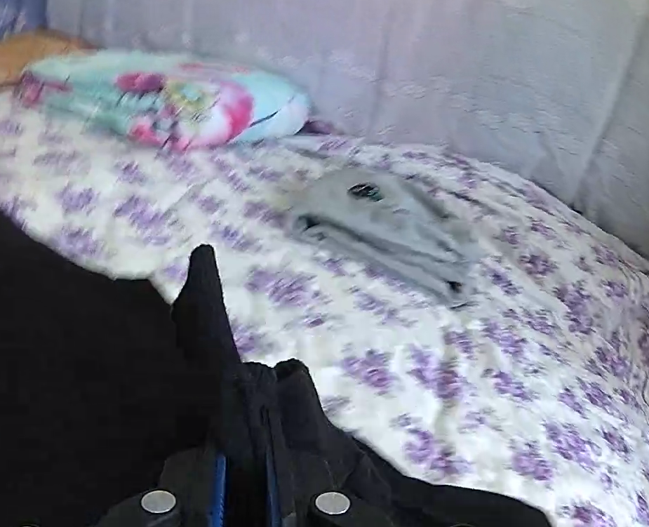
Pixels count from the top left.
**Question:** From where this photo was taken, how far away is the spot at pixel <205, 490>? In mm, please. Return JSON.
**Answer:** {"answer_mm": 74}

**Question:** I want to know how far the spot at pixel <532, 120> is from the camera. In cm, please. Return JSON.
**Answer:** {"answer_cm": 73.0}

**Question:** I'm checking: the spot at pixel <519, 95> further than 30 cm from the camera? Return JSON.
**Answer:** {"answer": true}

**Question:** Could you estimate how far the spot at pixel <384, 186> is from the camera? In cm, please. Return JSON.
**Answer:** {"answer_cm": 56.4}

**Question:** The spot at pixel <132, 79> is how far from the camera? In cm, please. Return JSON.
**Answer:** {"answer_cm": 56.7}

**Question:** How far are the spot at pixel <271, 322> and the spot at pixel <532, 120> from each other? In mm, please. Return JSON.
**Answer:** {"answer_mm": 695}

